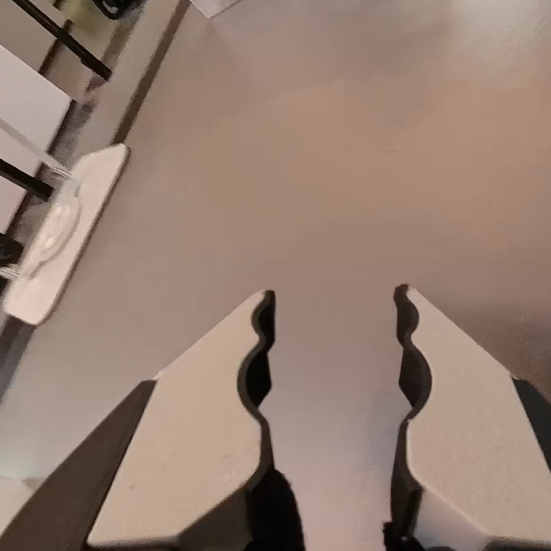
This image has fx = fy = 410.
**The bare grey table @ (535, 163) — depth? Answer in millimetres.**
~166 millimetres.

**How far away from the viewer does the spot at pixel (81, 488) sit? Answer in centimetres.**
~7.0 centimetres.

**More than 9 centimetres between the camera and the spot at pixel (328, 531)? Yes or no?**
Yes.

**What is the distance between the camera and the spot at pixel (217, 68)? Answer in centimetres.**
~45.3 centimetres.

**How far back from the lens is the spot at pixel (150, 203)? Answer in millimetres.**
~419 millimetres.

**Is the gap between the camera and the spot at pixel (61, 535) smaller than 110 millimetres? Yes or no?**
Yes.

